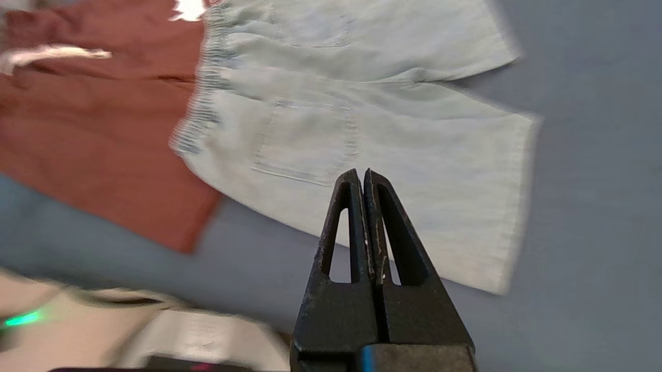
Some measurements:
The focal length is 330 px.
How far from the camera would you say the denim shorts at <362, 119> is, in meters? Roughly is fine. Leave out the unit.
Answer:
0.52
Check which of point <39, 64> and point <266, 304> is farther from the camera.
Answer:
point <39, 64>
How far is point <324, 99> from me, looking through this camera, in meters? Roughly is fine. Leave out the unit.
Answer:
0.53
